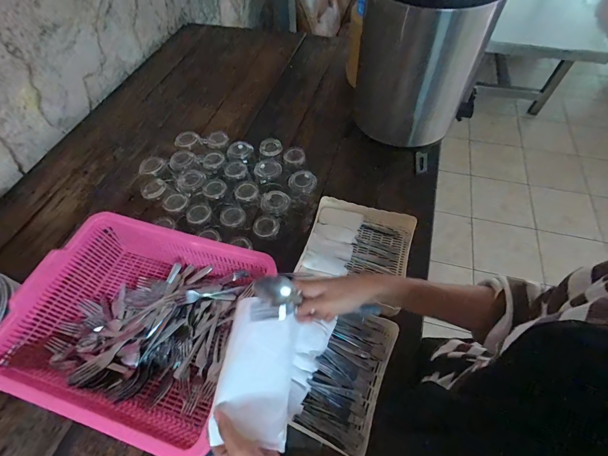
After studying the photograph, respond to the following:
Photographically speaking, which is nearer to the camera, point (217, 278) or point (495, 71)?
point (217, 278)

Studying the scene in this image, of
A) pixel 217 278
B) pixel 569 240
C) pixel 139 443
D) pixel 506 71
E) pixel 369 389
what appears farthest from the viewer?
pixel 506 71

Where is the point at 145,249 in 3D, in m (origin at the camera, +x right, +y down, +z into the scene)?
(-0.329, 0.044, 0.634)

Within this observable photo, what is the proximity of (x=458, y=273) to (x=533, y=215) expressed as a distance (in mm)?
508

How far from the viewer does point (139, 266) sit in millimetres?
646

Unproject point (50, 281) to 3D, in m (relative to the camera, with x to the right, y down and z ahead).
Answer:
(-0.449, 0.095, 0.540)

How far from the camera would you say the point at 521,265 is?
1389 millimetres

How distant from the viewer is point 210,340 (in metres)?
0.547

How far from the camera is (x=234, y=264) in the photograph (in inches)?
22.69

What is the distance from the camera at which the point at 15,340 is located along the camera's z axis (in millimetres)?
496

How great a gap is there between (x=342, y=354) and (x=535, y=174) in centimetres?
161.2

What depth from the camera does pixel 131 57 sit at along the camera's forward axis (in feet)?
3.571

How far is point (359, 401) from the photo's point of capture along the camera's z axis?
0.505m

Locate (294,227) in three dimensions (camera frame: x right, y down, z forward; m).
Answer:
(-0.023, -0.002, 0.729)

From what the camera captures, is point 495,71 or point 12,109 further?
point 495,71

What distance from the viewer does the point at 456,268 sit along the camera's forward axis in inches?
54.17

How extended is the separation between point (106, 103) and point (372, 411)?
1.238 m

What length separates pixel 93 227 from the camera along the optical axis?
23.13 inches

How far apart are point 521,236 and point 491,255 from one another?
0.579 feet

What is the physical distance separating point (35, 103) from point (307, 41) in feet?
2.833

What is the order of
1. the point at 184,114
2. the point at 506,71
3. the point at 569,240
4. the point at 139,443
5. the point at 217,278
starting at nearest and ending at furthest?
the point at 139,443 → the point at 217,278 → the point at 184,114 → the point at 569,240 → the point at 506,71

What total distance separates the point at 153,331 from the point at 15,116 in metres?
0.737
